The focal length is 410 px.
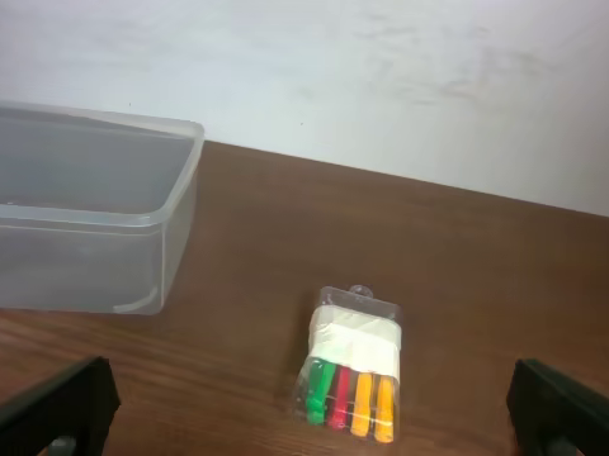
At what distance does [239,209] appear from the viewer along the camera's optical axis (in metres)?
0.477

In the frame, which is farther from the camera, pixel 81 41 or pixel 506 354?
pixel 81 41

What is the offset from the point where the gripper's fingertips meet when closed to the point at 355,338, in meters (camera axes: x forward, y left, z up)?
(0.193, -0.035, -0.043)

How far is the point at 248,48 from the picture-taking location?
0.556m

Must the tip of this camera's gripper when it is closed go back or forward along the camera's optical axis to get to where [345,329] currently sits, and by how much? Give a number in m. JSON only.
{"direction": "forward", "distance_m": 0.198}

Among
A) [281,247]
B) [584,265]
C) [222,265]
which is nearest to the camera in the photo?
[222,265]

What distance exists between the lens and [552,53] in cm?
49.8

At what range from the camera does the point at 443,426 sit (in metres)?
0.277

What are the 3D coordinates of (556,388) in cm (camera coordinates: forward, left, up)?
(7.7, -4.8, -3.0)

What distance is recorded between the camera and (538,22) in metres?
0.483

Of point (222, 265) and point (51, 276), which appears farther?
point (222, 265)

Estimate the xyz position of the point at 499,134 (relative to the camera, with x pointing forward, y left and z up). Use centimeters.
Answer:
(56.2, -26.9, 12.9)

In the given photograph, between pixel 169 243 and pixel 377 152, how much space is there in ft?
1.277

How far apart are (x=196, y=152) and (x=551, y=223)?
47.6cm

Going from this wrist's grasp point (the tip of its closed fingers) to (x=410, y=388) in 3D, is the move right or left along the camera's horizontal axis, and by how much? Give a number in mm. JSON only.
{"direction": "right", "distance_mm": 77}

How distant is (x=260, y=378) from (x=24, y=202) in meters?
0.323

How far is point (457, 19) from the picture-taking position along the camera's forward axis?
49.6cm

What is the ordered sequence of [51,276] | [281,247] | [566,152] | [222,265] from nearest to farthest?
1. [51,276]
2. [222,265]
3. [281,247]
4. [566,152]

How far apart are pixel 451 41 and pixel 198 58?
0.338 meters

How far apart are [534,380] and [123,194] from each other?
435mm

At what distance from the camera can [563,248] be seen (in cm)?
50.1

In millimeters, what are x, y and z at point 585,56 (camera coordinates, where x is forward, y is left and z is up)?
(494, -344, 210)

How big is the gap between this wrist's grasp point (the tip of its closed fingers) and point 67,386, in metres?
0.049

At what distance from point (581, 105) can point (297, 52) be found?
0.377 meters

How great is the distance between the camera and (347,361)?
0.896 feet

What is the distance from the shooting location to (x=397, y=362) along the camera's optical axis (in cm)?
28.3

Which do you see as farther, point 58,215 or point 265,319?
point 265,319
